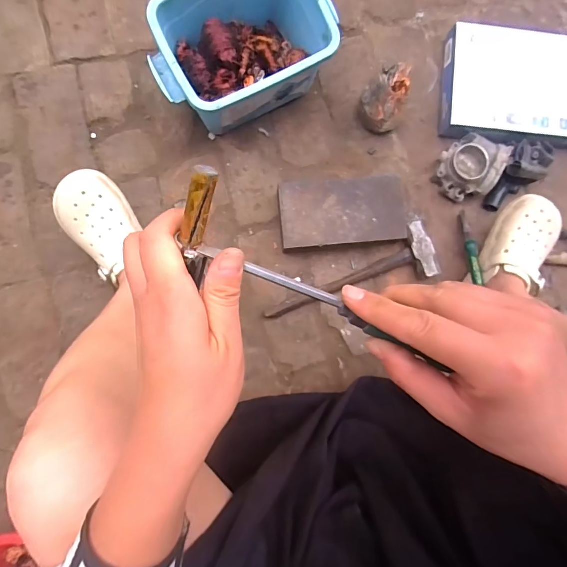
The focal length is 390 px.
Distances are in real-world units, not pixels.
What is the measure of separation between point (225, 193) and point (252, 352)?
1.020 feet

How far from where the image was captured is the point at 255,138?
0.74 metres

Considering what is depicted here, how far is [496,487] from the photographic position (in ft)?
1.23

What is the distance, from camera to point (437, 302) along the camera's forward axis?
0.707ft

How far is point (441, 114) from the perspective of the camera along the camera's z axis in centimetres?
74.4

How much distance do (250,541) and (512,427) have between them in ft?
0.91

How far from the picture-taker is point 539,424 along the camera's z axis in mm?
188

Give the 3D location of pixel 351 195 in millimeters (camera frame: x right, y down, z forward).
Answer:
(120, -156, 695)

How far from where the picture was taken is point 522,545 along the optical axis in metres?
0.35

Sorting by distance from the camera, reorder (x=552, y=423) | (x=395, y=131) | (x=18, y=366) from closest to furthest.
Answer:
(x=552, y=423), (x=18, y=366), (x=395, y=131)

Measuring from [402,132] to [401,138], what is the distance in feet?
0.04

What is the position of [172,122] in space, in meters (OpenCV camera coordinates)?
(-0.208, -0.303, 0.737)

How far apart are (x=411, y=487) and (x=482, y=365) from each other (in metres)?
0.36

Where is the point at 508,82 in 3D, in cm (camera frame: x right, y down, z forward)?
(41.2, -36.8, 71.8)

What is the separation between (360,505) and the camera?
459 millimetres

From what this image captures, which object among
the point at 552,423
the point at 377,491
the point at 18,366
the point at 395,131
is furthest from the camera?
the point at 395,131

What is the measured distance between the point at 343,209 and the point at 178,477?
55.9cm

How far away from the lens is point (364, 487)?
477 millimetres

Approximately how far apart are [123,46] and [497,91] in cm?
69.4

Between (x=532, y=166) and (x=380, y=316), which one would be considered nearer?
(x=380, y=316)

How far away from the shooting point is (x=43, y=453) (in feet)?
0.88

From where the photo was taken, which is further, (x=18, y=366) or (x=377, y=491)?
(x=18, y=366)

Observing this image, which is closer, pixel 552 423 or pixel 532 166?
pixel 552 423
